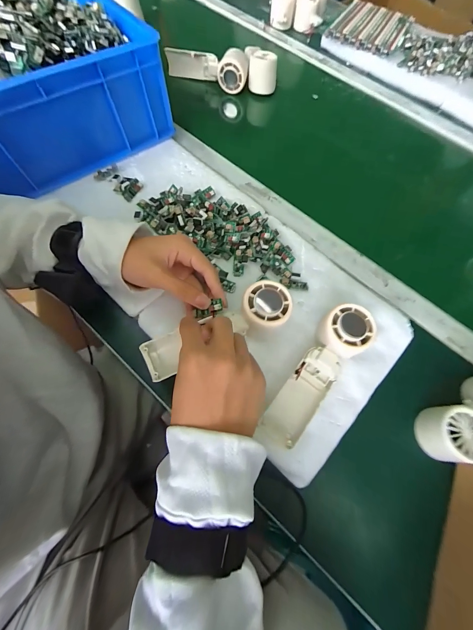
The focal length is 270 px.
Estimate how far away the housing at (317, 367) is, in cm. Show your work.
Edge pixels: (365, 308), (267, 437)
Physical size: about 17.8 cm
Size in the image = sqrt((365 - 267)^2 + (437 - 308)^2) = 162 px
Depth = focal length * physical size / size in the image = 270 * 17.8 / 162 = 29.7 cm
